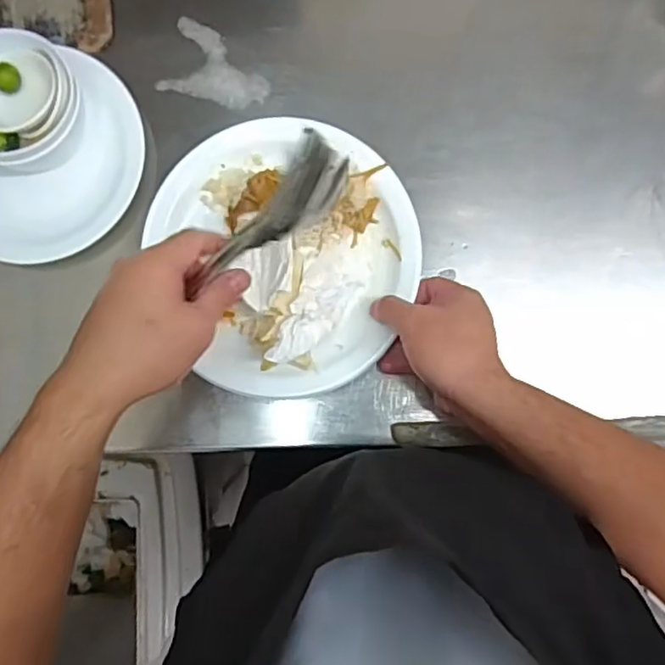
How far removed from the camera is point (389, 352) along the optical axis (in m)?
0.523

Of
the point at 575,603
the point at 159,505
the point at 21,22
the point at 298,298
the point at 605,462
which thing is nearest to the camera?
the point at 575,603

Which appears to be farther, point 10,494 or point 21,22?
point 21,22

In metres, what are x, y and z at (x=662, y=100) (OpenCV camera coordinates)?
(0.291, -0.205, 0.556)

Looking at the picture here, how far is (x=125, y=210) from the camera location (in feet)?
1.798

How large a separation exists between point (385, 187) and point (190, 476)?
0.411 m

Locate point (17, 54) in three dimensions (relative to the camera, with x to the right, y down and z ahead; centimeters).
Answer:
(-25.7, -22.7, 51.3)

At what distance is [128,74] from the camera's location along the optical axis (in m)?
0.567

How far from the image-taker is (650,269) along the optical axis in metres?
0.541

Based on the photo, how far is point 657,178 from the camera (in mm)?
547

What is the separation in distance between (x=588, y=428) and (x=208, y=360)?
29.6 centimetres

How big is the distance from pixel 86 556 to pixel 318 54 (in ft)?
3.163

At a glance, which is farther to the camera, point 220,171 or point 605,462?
point 220,171

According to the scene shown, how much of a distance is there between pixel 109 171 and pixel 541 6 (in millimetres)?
417

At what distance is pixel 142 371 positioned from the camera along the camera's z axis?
0.373 m

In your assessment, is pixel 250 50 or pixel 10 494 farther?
pixel 250 50

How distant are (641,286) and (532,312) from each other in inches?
3.78

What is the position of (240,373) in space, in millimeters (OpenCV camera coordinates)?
(-76, 34, 521)

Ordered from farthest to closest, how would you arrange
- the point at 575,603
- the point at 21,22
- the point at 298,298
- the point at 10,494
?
the point at 21,22, the point at 298,298, the point at 10,494, the point at 575,603

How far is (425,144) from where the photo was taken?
0.558 meters

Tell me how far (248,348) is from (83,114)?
0.815 feet

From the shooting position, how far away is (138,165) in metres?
0.546

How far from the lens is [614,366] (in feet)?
1.734
